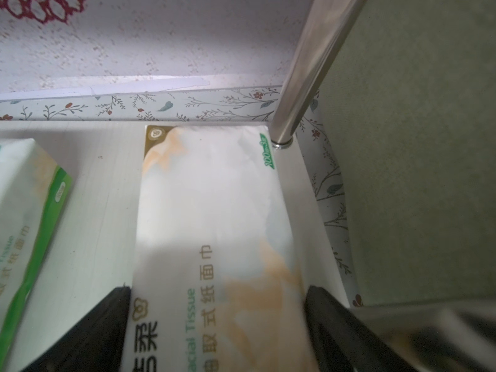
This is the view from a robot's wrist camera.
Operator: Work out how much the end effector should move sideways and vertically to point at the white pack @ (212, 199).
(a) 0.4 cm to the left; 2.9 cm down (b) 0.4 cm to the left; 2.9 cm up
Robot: b
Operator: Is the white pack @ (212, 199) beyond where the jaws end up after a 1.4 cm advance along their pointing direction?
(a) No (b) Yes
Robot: b
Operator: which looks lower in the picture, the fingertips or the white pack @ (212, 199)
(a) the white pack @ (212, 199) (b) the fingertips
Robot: b
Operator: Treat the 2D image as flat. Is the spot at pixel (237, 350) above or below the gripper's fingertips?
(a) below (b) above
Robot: a
